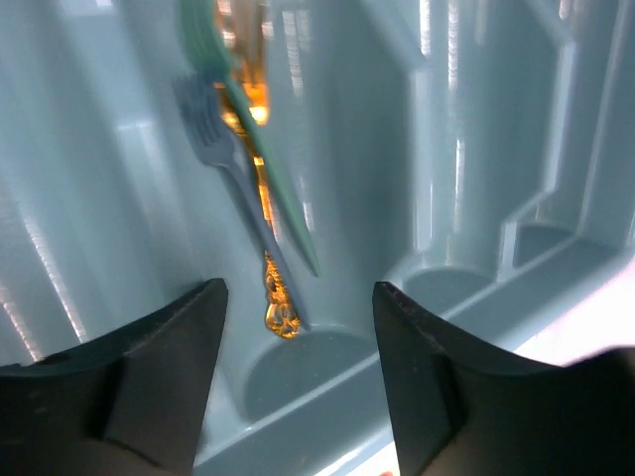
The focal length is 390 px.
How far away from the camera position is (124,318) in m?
0.193

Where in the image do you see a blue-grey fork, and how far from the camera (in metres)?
(213, 139), 0.198 metres

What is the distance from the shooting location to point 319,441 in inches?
8.10

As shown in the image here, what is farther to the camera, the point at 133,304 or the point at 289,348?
the point at 289,348

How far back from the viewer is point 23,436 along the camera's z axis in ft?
0.170

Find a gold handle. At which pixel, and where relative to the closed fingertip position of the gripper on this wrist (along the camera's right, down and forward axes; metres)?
(278, 302), offset (-0.017, 0.021, 0.102)

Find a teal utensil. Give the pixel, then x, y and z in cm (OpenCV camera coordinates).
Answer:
(290, 208), at (-1.4, -2.1, 22.8)

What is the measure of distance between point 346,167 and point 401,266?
64 mm

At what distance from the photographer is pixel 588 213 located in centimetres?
34.3

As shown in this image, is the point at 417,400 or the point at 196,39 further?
the point at 196,39

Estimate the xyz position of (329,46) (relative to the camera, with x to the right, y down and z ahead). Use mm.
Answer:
(8, -99, 194)

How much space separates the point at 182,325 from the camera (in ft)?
0.338

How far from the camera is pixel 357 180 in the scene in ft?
0.711

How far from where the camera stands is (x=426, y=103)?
0.176 meters

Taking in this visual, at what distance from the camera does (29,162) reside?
0.158m

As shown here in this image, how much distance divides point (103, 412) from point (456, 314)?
10.12 inches

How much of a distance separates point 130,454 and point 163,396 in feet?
0.053

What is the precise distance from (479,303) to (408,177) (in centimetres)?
14.7

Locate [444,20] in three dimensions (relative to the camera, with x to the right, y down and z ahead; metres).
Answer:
(0.084, -0.144, 0.247)

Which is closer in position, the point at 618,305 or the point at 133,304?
the point at 133,304
